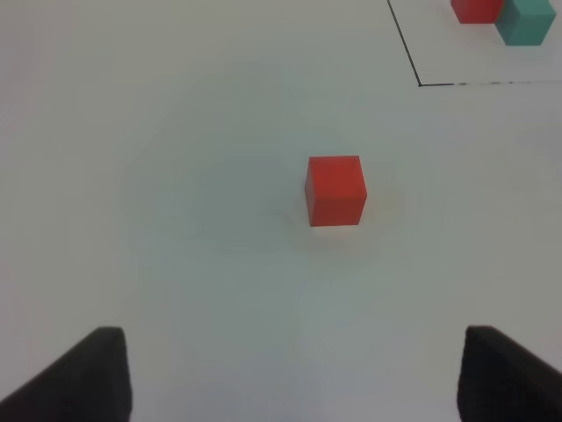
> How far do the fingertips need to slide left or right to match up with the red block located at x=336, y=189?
Right by 35 mm
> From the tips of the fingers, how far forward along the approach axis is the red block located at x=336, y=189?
262 mm
